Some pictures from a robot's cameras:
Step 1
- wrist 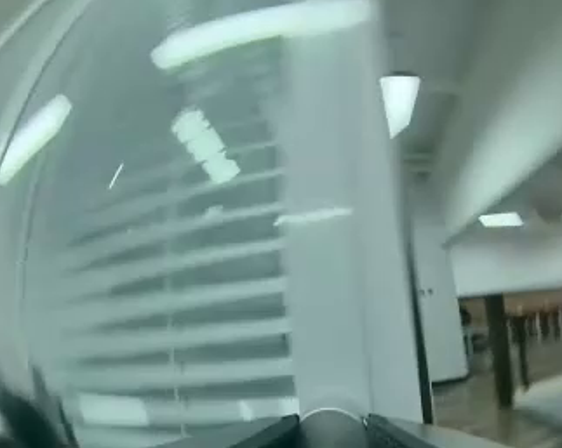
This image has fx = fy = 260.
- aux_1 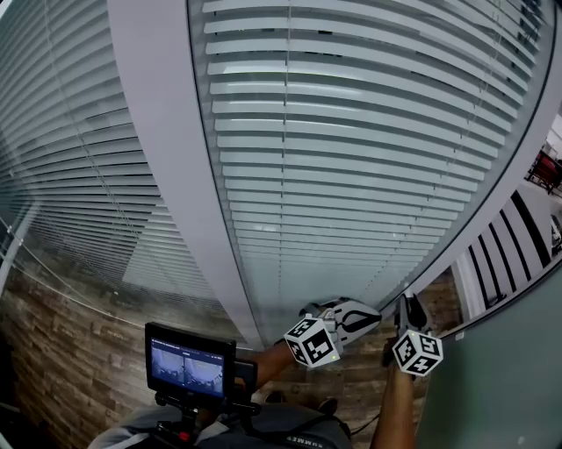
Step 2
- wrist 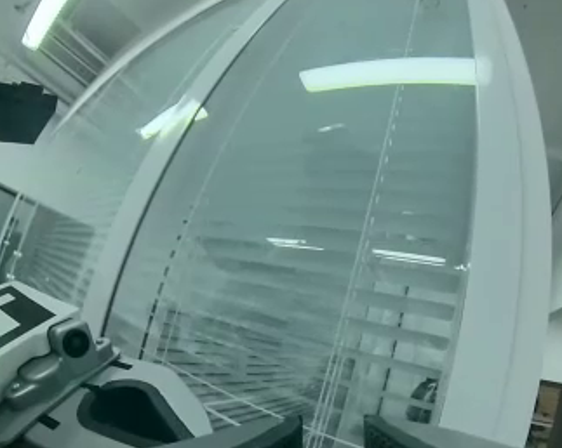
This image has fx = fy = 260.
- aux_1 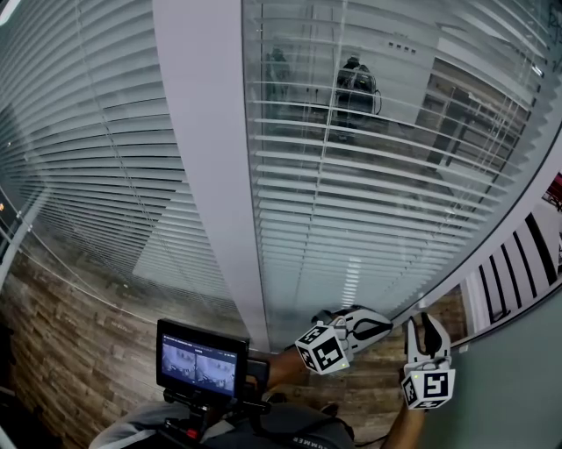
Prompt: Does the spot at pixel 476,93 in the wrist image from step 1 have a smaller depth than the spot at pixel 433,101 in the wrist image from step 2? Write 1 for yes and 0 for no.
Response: 0

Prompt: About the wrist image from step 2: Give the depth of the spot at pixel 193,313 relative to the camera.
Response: 0.3 metres

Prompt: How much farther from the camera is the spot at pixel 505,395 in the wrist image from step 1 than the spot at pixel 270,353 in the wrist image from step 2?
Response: 1.6 metres

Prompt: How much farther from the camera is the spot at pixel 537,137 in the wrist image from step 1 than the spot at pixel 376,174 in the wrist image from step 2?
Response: 1.1 metres

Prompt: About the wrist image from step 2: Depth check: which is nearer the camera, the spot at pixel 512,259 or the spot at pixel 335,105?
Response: the spot at pixel 512,259

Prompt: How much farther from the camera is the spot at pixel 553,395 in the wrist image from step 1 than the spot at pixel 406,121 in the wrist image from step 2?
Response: 1.3 metres

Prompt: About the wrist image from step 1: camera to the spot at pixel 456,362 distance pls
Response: 2.9 metres

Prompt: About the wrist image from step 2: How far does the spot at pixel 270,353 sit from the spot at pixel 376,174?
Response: 0.2 metres

